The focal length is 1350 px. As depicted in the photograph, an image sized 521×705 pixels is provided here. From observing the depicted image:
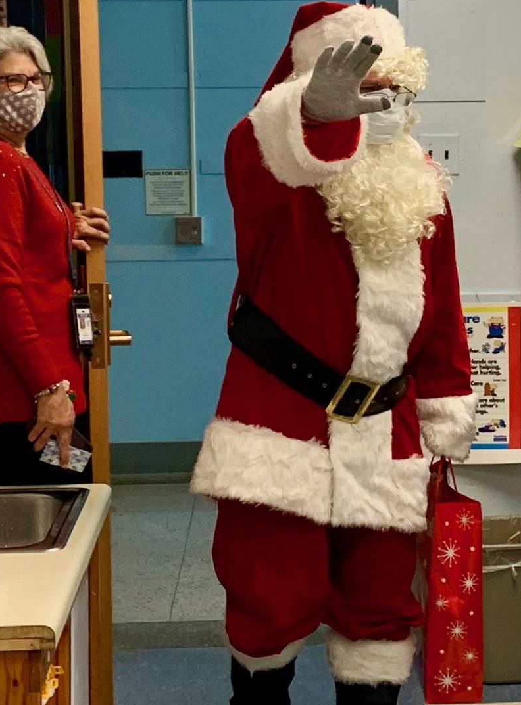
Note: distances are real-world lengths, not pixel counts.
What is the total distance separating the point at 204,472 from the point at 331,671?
1.60 feet

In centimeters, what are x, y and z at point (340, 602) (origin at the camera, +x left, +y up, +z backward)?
(-15, -47, -252)

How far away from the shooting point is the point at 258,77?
4.97m

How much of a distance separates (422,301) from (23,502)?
79 centimetres

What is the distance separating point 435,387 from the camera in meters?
2.57

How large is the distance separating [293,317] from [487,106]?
3.87ft

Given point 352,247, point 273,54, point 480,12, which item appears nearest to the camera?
point 352,247

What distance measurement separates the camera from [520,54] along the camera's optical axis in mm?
3305

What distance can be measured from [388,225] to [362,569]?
642 mm

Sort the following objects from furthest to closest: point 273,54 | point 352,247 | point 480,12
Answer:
point 273,54 > point 480,12 > point 352,247

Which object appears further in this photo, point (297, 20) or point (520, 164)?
point (520, 164)

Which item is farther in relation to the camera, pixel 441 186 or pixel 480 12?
pixel 480 12

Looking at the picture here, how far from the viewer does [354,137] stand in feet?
7.06

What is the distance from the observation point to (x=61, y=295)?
2705mm

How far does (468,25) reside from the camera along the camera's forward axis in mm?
3305

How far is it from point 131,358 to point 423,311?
9.00 ft

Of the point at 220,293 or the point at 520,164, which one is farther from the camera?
the point at 220,293

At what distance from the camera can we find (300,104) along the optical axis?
2110 mm

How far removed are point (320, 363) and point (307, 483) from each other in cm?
21

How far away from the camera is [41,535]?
7.70 ft

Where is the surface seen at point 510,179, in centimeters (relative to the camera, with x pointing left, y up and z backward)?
(-62, 43, -334)

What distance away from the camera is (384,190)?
234 centimetres

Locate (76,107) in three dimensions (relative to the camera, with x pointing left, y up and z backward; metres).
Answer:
(0.39, 0.53, -2.92)
